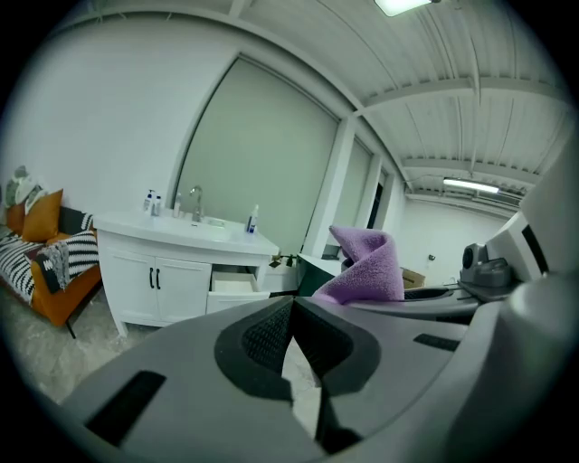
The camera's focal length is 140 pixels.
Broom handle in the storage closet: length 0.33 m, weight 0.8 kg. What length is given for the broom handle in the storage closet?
The broom handle's length is given as 0.33 m.
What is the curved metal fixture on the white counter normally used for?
It is a faucet, normally used to supply running water for washing.
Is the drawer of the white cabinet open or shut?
Open
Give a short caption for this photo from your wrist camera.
Gripper view of a purple cloth and a white sink cabinet
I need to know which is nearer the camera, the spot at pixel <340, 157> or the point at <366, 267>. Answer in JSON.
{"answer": "point at <366, 267>"}
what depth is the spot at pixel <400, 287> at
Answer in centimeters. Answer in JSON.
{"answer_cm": 8.7}
